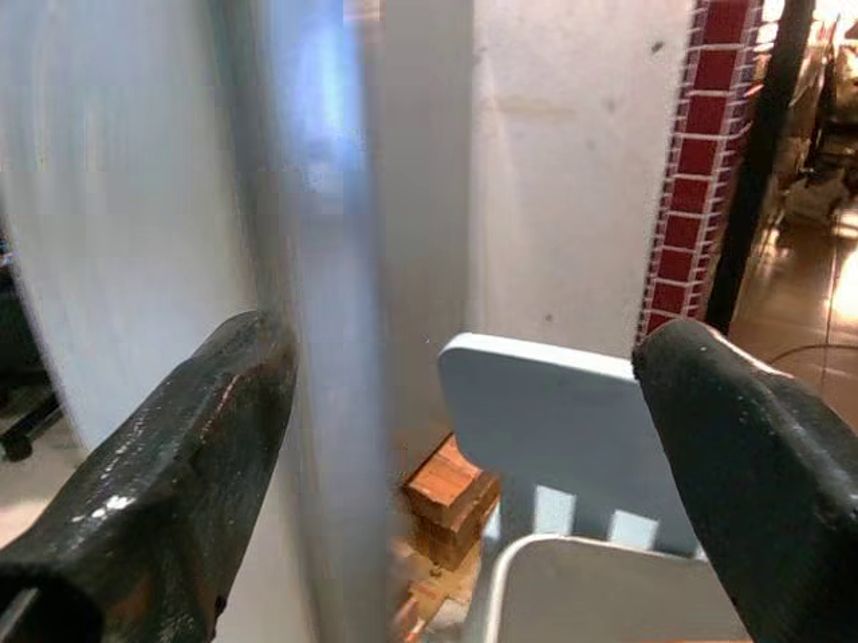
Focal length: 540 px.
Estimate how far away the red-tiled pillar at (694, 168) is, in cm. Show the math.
True size ≈ 8.9 cm
Edges: (668, 164), (731, 175)
Size in pixels = √((731 - 668)² + (175 - 164)²) = 64 px
Depth = focal length · true size / size in pixels = 540 · 8.9 / 64 = 75.1 cm
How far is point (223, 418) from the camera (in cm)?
6.8
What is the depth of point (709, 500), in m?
0.079
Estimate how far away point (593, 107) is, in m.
0.809
